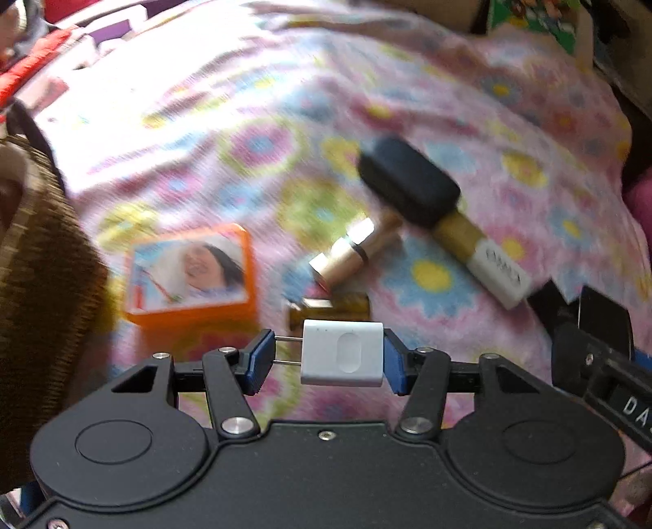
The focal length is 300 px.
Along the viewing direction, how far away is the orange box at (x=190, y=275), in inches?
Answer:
6.6
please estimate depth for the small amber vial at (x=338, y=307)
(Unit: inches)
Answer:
6.9
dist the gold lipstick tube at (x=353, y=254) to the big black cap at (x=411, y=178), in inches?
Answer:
3.1
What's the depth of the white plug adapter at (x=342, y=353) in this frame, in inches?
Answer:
5.1
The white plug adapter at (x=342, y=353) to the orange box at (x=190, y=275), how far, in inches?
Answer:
4.0
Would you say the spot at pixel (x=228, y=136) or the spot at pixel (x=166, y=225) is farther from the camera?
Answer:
spot at pixel (x=228, y=136)
